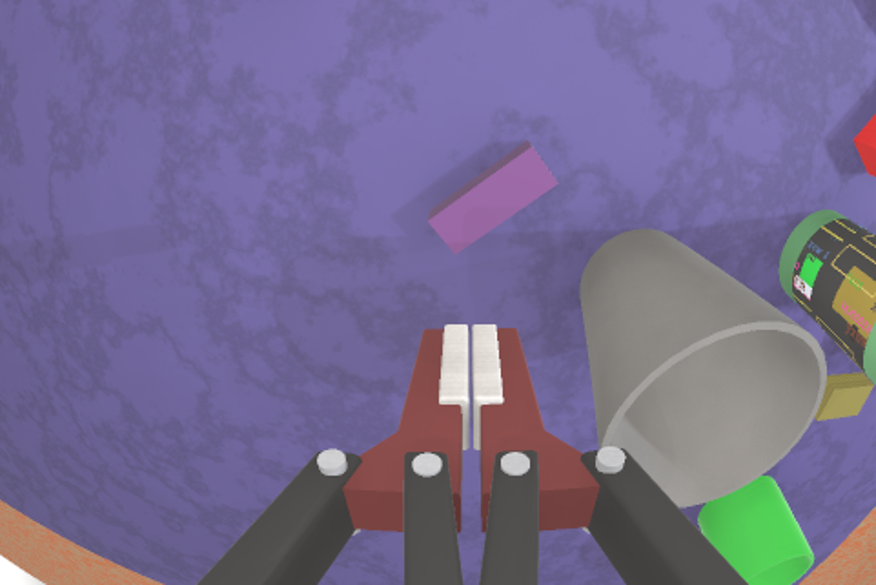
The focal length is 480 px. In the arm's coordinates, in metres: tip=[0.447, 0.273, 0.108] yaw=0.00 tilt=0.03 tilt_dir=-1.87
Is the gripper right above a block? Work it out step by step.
Block: at (492, 197)
Going straight down, the gripper lands at: (470, 205)
Gap right in the picture ≈ 0.009 m
Gap up in the picture ≈ 0.003 m
Picture right, in the arm's axes = (cos(yaw), sin(yaw)) = (cos(0.00), sin(0.00)) = (1.000, 0.000)
Picture up, in the arm's axes = (-sin(yaw), cos(yaw)) = (0.000, 1.000)
Move = gap right · picture right + gap up · picture up = 0.009 · (1.000, 0.000) + 0.003 · (0.000, 1.000) = (0.009, 0.003) m
Goal = tip + move = (0.447, 0.273) + (0.009, 0.003) = (0.456, 0.276) m
Distance to move = √(0.009² + 0.003²) = 0.009 m
Lined up (within 0.02 m)? 0.009 < 0.02, so yes
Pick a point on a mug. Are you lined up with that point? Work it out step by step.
Mug: at (758, 536)
Going straight down, the gripper lands at: (470, 205)
Gap right in the picture ≈ 0.212 m
Gap up in the picture ≈ -0.236 m
Picture right, in the arm's axes = (cos(yaw), sin(yaw)) = (cos(0.00), sin(0.00)) = (1.000, 0.000)
Picture up, in the arm's axes = (-sin(yaw), cos(yaw)) = (0.000, 1.000)
Move = gap right · picture right + gap up · picture up = 0.212 · (1.000, 0.000) + (-0.236) · (0.000, 1.000) = (0.212, -0.236) m
Goal = tip + move = (0.447, 0.273) + (0.212, -0.236) = (0.659, 0.037) m
Distance to move = √(0.212² + (-0.236)²) = 0.317 m
Lined up (within 0.02 m)? 0.317 ≥ 0.02, so no
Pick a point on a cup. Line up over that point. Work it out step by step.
Cup: at (709, 392)
Going straight down, the gripper lands at: (470, 205)
Gap right in the picture ≈ 0.110 m
Gap up in the picture ≈ -0.075 m
Picture right, in the arm's axes = (cos(yaw), sin(yaw)) = (cos(0.00), sin(0.00)) = (1.000, 0.000)
Picture up, in the arm's axes = (-sin(yaw), cos(yaw)) = (0.000, 1.000)
Move = gap right · picture right + gap up · picture up = 0.110 · (1.000, 0.000) + (-0.075) · (0.000, 1.000) = (0.110, -0.075) m
Goal = tip + move = (0.447, 0.273) + (0.110, -0.075) = (0.557, 0.198) m
Distance to move = √(0.110² + (-0.075)²) = 0.133 m
Lined up before moving (within 0.02 m)? 0.133 ≥ 0.02, so no
